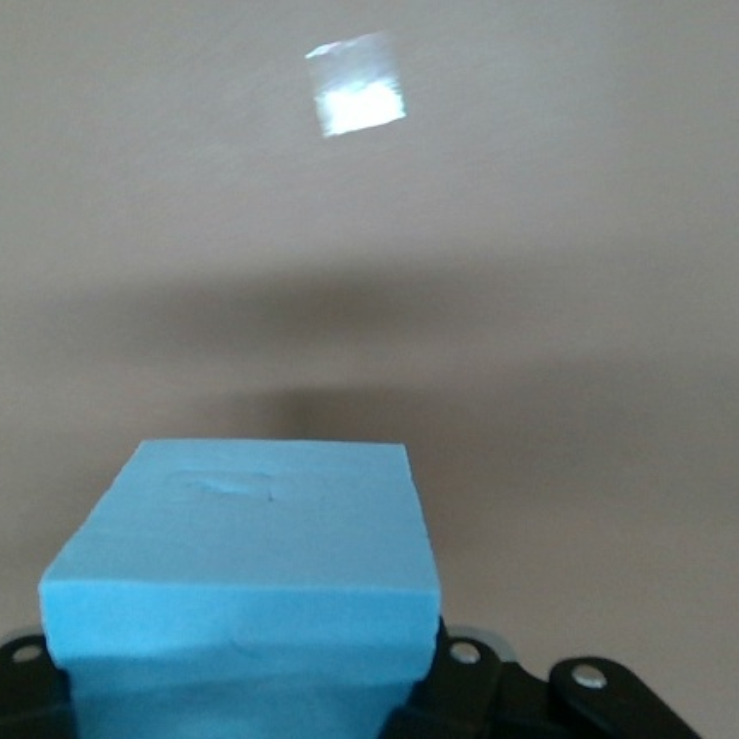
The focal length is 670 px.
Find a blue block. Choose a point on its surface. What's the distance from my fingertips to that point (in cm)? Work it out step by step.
Where the fingertips would meet: pixel (266, 586), depth ≈ 16.4 cm
Blue block: pixel (243, 592), depth ≈ 10.4 cm
Forward = object depth - fingertip depth = 10.4 - 16.4 = -6.0 cm
Right of the fingertips ≈ 0.0 cm
Down from the fingertips ≈ -2.2 cm
Total distance = sqrt(forward^2 + right^2 + down^2) = sqrt((-6.0)^2 + 0.0^2 + (-2.2)^2) = 6.4 cm
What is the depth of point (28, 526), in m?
0.27
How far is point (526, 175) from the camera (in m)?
0.23
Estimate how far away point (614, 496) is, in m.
0.25
